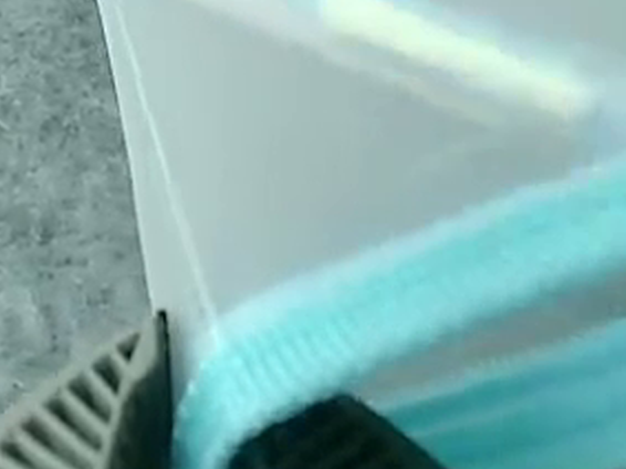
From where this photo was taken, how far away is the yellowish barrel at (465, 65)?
Approximately 18.8 centimeters
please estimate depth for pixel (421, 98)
Approximately 18.5 centimeters
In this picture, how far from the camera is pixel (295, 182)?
Approximately 16.4 centimeters
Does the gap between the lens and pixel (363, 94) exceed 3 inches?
Yes
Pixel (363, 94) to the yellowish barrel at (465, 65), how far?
Approximately 2.0 centimeters
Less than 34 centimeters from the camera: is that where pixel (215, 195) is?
Yes
